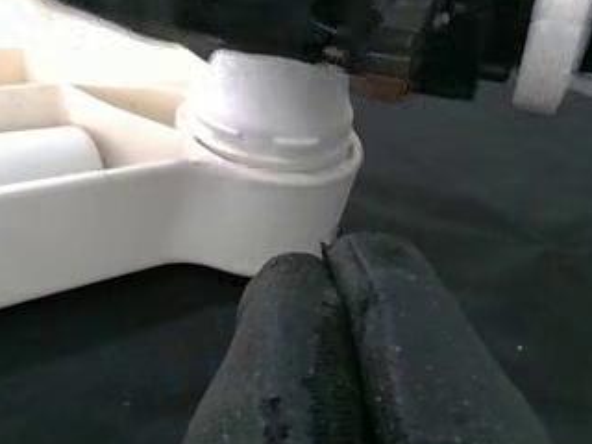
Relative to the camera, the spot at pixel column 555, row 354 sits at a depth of 26 centimeters.
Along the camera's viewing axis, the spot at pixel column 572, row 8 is 14 centimeters out.
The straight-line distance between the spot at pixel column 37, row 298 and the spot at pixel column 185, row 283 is 4 centimeters.
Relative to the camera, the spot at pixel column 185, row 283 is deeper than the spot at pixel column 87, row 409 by 4 centimeters.
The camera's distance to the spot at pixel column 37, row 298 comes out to 22 centimeters.
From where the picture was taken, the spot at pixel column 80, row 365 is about 21 centimeters away.
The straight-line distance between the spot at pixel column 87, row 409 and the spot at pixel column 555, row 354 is 15 centimeters.
